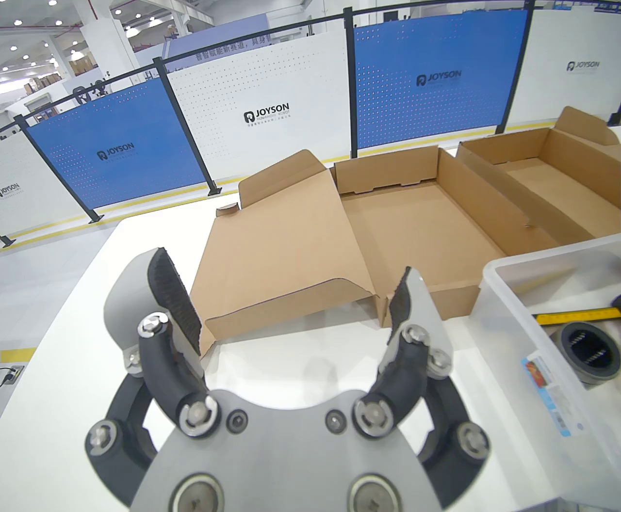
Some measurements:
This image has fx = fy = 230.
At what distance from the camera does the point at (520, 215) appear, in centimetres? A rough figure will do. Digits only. 29
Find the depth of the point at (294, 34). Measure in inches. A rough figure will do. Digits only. 65
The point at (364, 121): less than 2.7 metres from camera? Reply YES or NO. YES
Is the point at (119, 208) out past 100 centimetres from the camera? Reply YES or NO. YES
